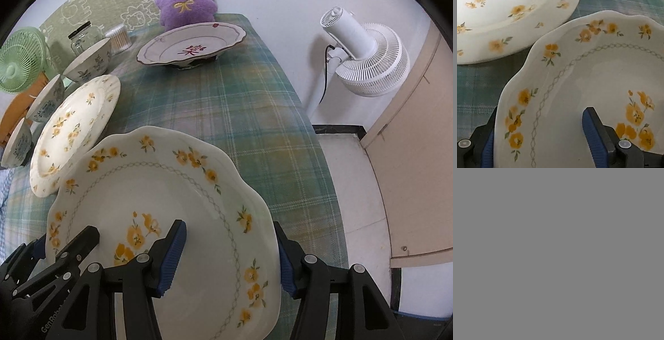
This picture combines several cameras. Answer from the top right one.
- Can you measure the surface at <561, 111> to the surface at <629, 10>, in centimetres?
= 15.8
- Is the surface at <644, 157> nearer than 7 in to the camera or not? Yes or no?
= Yes.
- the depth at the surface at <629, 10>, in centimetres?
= 19.2
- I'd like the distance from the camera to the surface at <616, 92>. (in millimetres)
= 141
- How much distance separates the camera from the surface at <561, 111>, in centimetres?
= 12.1
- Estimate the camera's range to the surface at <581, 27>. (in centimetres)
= 12.6
